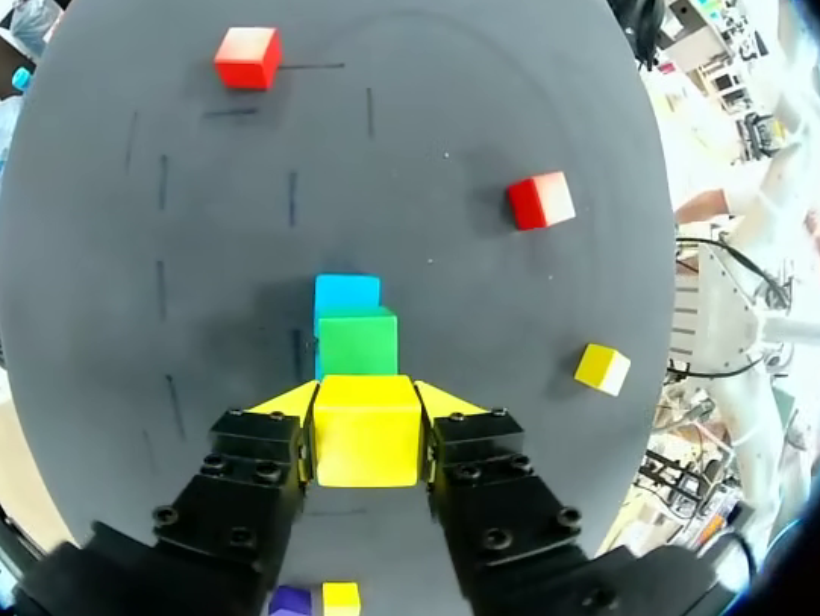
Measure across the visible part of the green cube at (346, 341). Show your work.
Real size ≈ 3.0 cm
Edges: (318, 342), (396, 341)
Apparent size = sqrt((396 - 318)^2 + (342 - 341)^2) = 78 px
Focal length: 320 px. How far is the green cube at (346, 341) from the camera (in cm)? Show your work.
Depth = focal length * real size / apparent size = 320 * 3.0 / 78 = 12.3 cm
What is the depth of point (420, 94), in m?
0.186
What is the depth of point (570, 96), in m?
0.205
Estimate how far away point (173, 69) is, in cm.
16.4
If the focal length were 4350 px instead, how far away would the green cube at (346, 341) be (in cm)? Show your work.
Depth = focal length * real size / apparent size = 4350 * 3.0 / 78 = 167.3 cm
